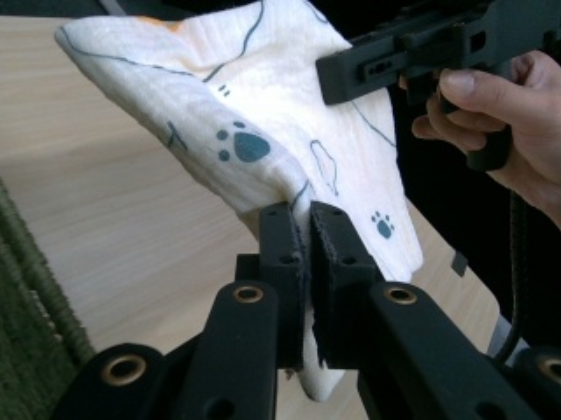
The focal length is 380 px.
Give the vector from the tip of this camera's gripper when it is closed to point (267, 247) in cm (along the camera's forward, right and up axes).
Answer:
(-2.9, -0.8, -0.1)

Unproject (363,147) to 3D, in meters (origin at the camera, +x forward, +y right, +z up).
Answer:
(0.195, 0.042, 0.032)

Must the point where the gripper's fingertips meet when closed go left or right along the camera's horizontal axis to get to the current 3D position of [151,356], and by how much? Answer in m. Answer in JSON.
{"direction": "left", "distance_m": 0.025}

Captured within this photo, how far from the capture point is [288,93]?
0.172 metres

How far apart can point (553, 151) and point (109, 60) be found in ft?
0.780

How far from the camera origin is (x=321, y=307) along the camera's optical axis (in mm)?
86

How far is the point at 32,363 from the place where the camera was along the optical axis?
22.2cm

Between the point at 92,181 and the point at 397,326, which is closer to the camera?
the point at 397,326

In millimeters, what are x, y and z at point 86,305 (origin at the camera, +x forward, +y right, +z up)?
(262, -137, -67)

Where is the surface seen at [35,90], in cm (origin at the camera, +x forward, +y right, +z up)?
(34.3, -22.7, 11.2)

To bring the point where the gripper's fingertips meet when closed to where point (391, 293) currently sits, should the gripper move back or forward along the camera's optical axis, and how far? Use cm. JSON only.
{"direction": "back", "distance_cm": 4.1}

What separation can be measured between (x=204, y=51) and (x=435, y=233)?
51.2cm

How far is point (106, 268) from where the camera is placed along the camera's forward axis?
0.934ft

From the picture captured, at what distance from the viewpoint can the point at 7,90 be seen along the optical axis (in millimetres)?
328

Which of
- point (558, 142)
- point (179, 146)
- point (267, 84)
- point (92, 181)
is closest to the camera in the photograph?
point (179, 146)

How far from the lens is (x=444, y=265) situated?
0.533m

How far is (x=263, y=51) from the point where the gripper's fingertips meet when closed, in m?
0.091

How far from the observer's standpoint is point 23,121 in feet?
1.044

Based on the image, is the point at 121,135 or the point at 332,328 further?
the point at 121,135

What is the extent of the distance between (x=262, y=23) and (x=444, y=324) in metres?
0.141

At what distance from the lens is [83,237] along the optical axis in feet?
0.946

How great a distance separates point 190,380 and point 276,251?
1.45 inches

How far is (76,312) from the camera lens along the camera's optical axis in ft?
0.839

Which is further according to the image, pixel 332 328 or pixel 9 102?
pixel 9 102

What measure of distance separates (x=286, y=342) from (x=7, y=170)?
0.997 feet

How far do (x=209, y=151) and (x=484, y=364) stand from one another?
79 millimetres

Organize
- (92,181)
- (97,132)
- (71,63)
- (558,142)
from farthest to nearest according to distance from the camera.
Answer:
(71,63), (97,132), (92,181), (558,142)
